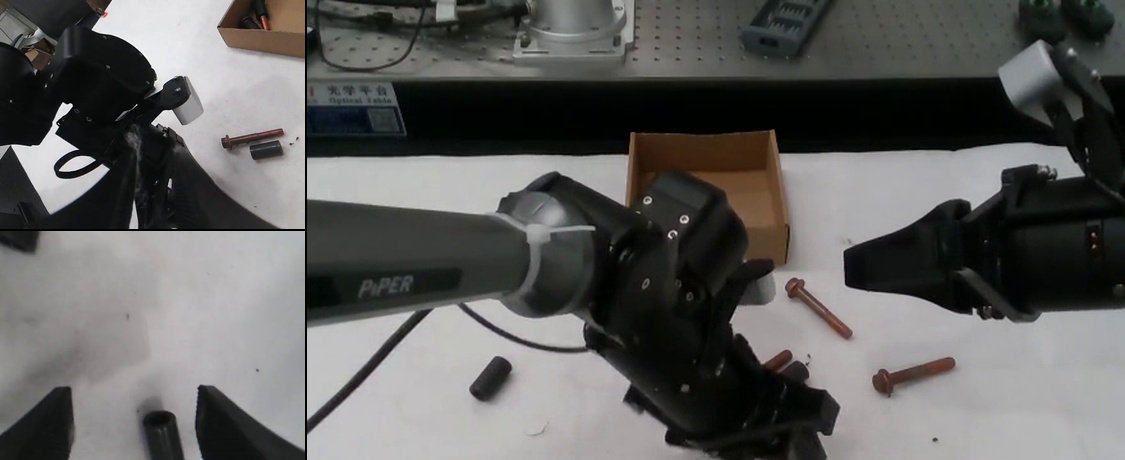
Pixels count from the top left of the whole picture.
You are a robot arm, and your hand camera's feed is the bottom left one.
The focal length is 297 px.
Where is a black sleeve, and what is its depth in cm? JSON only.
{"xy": [166, 446], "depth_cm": 15.2}
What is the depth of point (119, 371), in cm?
15.9
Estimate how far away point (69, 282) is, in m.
0.139
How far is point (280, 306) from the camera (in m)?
0.229
